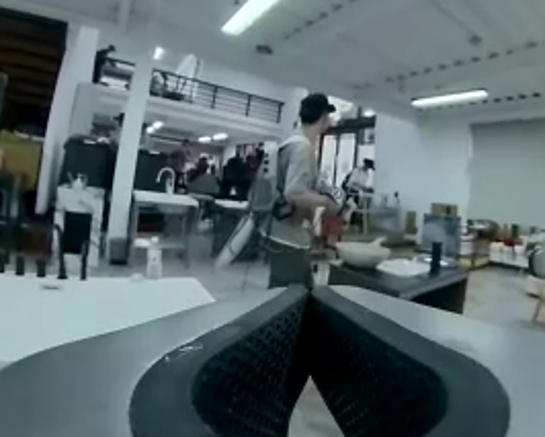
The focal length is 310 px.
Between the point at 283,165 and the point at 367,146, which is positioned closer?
the point at 283,165

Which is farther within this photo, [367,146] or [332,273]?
[367,146]

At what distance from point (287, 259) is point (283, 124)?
4905 millimetres

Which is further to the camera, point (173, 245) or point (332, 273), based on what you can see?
point (173, 245)

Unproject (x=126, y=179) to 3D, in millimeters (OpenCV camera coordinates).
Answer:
(-1702, -394, 3459)

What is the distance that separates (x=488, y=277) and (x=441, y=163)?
2.483 meters

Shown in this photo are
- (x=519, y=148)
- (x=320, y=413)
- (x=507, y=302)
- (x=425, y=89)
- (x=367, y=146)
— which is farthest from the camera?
(x=367, y=146)

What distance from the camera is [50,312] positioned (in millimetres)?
1149

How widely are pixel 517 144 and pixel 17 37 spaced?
26.649 feet

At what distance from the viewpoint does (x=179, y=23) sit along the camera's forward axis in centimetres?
328.7

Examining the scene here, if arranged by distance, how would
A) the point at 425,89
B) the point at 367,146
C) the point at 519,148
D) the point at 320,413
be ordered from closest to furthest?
the point at 320,413 → the point at 425,89 → the point at 519,148 → the point at 367,146

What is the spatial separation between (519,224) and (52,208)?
710.1cm

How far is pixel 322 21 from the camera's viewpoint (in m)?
2.739

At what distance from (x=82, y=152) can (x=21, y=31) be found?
1.966m

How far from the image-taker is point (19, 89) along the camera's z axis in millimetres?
3736

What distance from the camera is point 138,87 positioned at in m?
3.354

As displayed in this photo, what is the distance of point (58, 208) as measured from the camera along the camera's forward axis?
280.4 cm

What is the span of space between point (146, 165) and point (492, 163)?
5.780 meters

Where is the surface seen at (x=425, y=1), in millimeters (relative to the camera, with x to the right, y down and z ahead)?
(1388, -1907, 2129)

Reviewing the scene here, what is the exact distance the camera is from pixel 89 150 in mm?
3441

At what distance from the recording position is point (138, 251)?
4000mm

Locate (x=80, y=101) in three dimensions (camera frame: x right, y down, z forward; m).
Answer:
(-3.010, -1.646, 4.192)

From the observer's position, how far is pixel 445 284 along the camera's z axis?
63.89 inches
